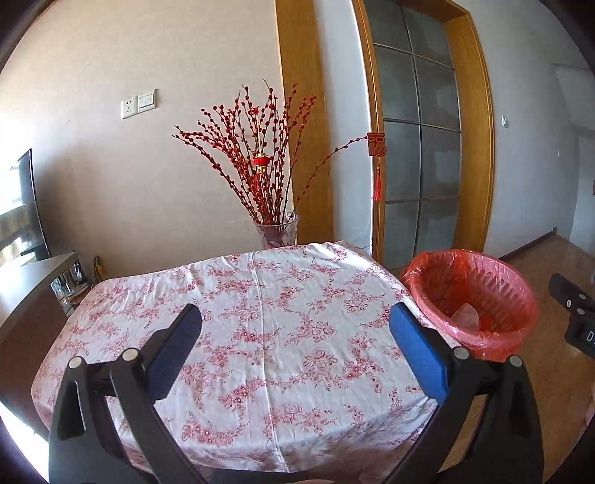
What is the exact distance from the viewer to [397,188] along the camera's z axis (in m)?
1.324

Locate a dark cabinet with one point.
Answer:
[26,291]

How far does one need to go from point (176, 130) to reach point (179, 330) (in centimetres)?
90.2

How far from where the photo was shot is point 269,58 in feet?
2.226

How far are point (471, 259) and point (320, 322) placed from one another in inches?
15.34

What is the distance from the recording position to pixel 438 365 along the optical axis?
61 mm

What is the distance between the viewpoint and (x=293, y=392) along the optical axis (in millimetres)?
213

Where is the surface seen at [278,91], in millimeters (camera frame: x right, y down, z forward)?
(-65, -584, 743)

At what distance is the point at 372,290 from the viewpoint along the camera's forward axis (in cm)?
38.1

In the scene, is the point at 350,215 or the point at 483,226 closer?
the point at 350,215

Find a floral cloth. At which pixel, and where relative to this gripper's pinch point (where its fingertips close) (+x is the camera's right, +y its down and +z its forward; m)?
[260,291], offset (-0.064, 0.052, 0.272)

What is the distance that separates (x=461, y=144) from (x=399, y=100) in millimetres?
635

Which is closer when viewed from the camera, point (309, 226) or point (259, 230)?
point (259, 230)

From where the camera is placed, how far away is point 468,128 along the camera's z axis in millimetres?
1133

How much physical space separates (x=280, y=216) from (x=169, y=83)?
2.372ft

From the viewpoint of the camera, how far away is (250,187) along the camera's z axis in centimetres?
57.5

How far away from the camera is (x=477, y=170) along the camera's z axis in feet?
3.850

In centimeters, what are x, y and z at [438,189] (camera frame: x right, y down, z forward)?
(102.0, -38.3, 137.6)

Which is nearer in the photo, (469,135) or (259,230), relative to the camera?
(259,230)
